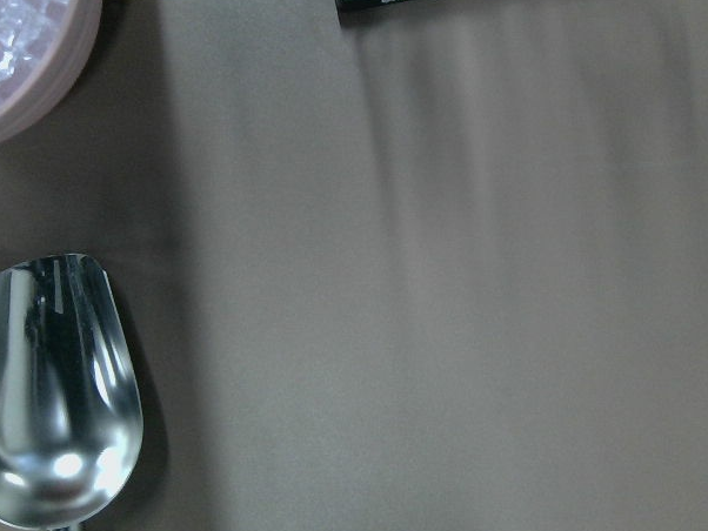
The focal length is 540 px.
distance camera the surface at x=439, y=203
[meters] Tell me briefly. The distance from the camera to the surface at x=439, y=203 is 0.345 m.
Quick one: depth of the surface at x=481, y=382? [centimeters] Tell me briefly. Measured from the camera, the surface at x=481, y=382 is 35.3 cm away.
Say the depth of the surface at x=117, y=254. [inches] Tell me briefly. The surface at x=117, y=254 has a depth from the camera of 13.0 in.
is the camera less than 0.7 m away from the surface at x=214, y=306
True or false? True
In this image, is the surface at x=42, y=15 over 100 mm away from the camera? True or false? True
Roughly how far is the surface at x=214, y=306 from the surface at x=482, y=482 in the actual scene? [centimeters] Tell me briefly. Between the surface at x=214, y=306 and the surface at x=482, y=482, the distance is 20.8 cm.
